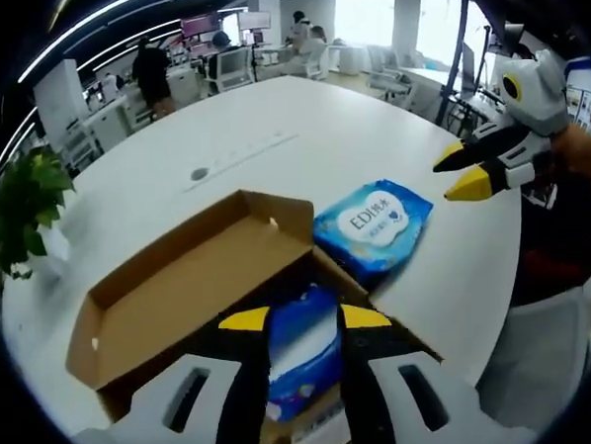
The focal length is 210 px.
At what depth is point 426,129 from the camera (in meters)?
0.51

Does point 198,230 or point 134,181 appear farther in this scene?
point 134,181

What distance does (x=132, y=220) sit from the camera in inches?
12.99

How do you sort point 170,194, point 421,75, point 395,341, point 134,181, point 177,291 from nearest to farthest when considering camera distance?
point 395,341
point 177,291
point 170,194
point 134,181
point 421,75

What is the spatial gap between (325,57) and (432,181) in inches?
164.48

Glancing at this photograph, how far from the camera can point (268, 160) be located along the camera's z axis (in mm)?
411

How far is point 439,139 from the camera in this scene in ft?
1.56

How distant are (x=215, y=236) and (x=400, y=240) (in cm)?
24.7

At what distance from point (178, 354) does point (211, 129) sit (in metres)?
0.58

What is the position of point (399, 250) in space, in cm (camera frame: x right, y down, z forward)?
(12.5, 3.5, 22.8)

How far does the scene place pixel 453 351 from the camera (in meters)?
0.17

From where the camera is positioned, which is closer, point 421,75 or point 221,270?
point 221,270

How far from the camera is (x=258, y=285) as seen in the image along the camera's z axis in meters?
0.16

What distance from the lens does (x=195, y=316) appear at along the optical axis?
5.75 inches

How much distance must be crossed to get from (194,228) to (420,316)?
0.32 m

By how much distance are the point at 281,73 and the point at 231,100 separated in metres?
2.36

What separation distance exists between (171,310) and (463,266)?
1.261 ft

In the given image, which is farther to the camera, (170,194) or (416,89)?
(416,89)

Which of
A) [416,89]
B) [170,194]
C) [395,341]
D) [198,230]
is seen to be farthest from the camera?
[416,89]

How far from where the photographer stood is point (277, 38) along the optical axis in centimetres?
252.9

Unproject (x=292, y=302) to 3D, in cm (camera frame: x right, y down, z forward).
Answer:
(-0.4, 7.4, 18.4)

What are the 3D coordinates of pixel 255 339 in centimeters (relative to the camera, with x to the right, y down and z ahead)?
(-1.7, 4.8, 7.5)

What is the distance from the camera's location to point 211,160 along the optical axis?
16.85 inches
